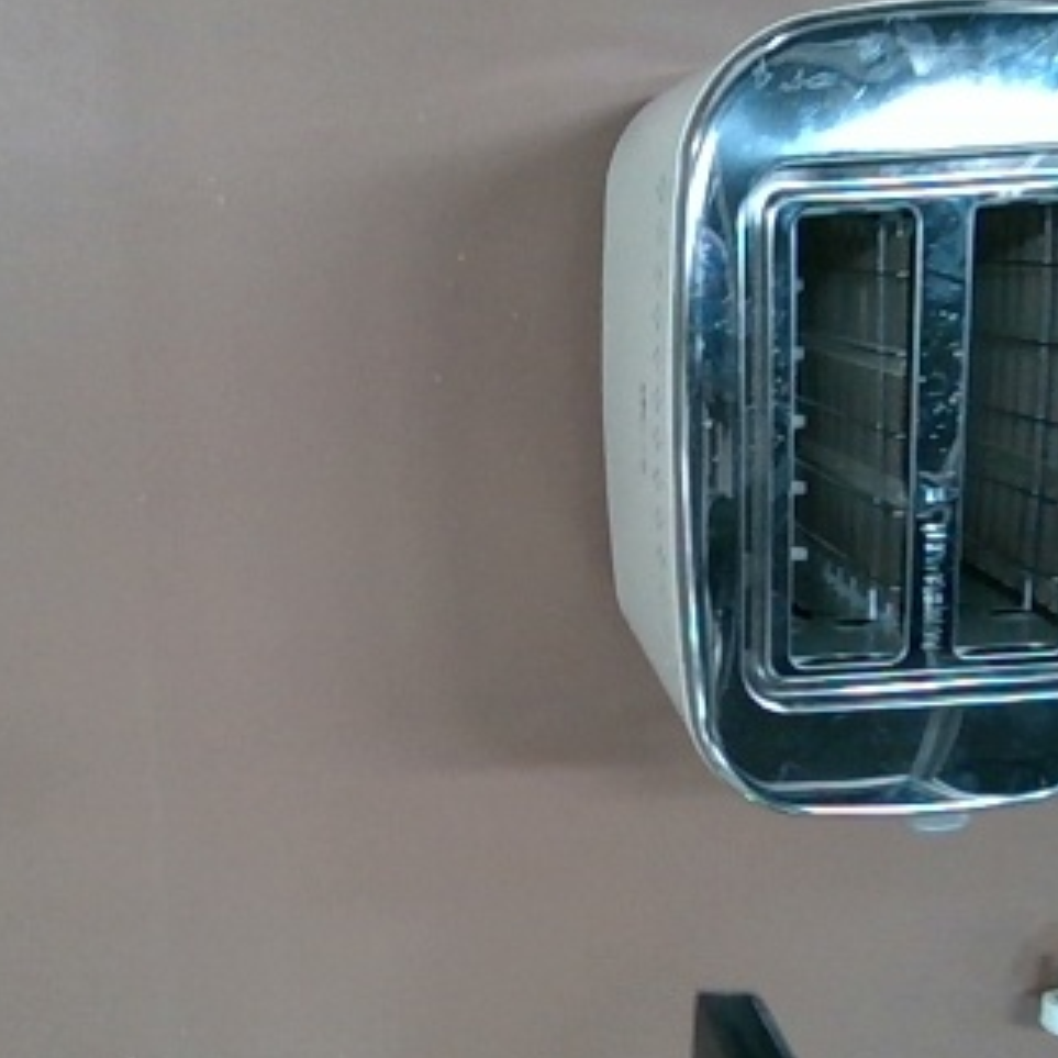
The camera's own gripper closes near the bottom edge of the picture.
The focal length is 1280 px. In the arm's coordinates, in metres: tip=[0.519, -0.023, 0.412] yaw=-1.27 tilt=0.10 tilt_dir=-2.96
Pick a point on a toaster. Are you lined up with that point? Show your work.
Toaster: at (901, 403)
Going straight down, the gripper lands at: (390, 493)
Error right in the picture ≈ 0.160 m
Error up in the picture ≈ 0.055 m
Picture right, in the arm's axes = (cos(yaw), sin(yaw)) = (cos(-1.27), sin(-1.27)) = (0.296, -0.955)
Picture up, in the arm's axes = (-sin(yaw), cos(yaw)) = (0.955, 0.296)
Move = error right × picture right + error up × picture up = 0.160 × (0.296, -0.955) + 0.055 × (0.955, 0.296) = (0.100, -0.137) m
Goal = tip + move = (0.519, -0.023) + (0.100, -0.137) = (0.619, -0.160) m
Distance to move = √(0.100² + (-0.137)²) = 0.170 m
Lined up (within 0.02 m)? 0.170 ≥ 0.02, so no
